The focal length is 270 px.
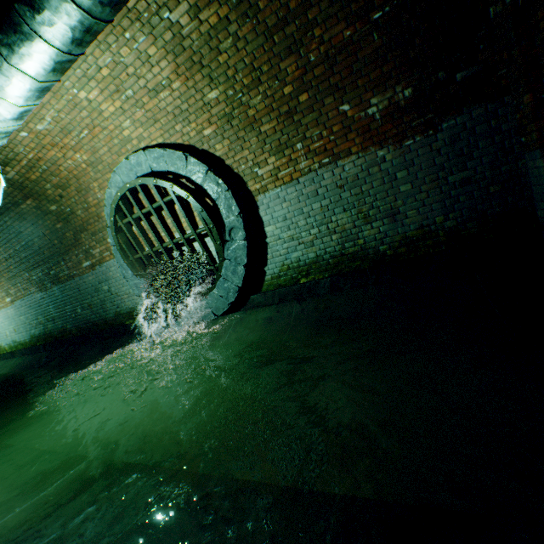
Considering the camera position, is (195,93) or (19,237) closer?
(195,93)

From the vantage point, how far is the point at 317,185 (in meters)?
4.20

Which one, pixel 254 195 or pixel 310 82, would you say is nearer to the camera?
pixel 310 82

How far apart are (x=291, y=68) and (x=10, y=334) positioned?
1288cm

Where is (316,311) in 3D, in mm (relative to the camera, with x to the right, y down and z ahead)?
(691, 612, 4215)

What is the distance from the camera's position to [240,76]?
3.87 m

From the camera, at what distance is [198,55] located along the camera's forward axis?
3729 mm

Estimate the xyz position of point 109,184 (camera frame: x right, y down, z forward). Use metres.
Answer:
(-3.22, -1.72, 5.38)

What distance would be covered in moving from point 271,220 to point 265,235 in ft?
0.92

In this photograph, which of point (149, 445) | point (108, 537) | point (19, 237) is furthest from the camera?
point (19, 237)

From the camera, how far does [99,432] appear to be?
338 cm

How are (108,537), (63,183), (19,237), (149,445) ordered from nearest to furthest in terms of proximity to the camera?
(108,537), (149,445), (63,183), (19,237)

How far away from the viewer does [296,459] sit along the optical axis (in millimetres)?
2000

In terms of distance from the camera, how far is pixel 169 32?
11.5ft

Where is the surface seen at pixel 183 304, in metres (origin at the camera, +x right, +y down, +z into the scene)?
(-1.85, 0.68, 5.67)

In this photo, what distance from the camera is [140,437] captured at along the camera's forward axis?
9.74ft

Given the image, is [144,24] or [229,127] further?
[229,127]

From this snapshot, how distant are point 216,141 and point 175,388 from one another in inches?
155

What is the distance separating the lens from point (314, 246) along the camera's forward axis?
4.46 m

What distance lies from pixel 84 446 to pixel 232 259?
10.4ft

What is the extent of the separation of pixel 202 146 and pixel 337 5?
2625 mm

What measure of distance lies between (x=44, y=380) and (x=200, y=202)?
6.05 m

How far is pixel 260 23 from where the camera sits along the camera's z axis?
340cm
